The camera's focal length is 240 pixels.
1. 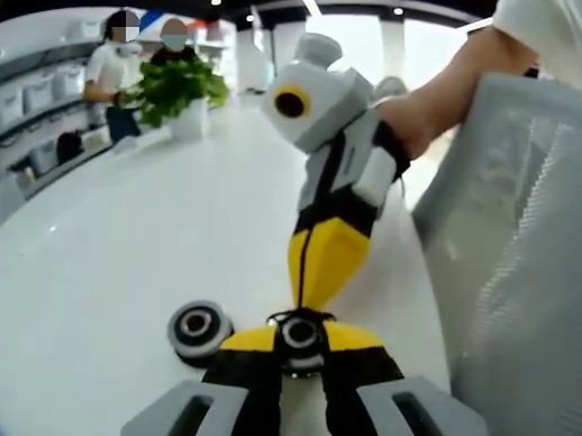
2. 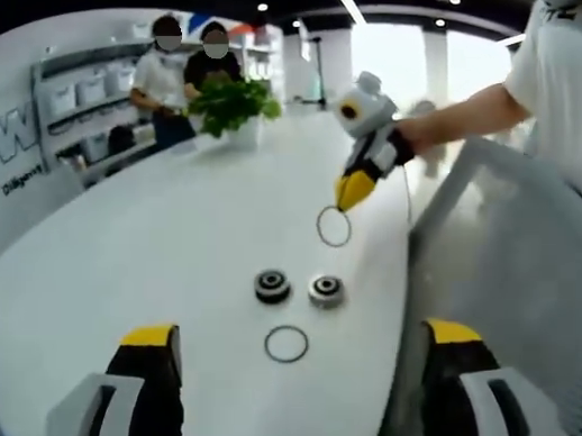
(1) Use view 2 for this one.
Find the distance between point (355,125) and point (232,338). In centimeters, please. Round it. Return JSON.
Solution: {"estimate_cm": 30}
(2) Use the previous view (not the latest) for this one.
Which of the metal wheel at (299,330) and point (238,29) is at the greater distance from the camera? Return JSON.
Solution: {"estimate": "point (238,29)"}
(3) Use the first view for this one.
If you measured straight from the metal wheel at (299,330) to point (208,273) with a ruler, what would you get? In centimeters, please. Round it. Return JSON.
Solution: {"estimate_cm": 11}
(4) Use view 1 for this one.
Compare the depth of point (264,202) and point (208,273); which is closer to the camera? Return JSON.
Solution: {"estimate": "point (208,273)"}
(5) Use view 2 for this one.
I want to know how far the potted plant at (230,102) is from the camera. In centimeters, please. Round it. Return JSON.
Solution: {"estimate_cm": 78}
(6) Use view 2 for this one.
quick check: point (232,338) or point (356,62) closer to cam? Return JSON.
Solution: {"estimate": "point (232,338)"}
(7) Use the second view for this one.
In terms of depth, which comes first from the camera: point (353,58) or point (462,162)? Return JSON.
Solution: {"estimate": "point (462,162)"}
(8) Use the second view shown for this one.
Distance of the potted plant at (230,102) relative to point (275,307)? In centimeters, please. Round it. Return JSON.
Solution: {"estimate_cm": 76}
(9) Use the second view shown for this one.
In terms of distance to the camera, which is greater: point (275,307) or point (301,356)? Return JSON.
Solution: {"estimate": "point (275,307)"}
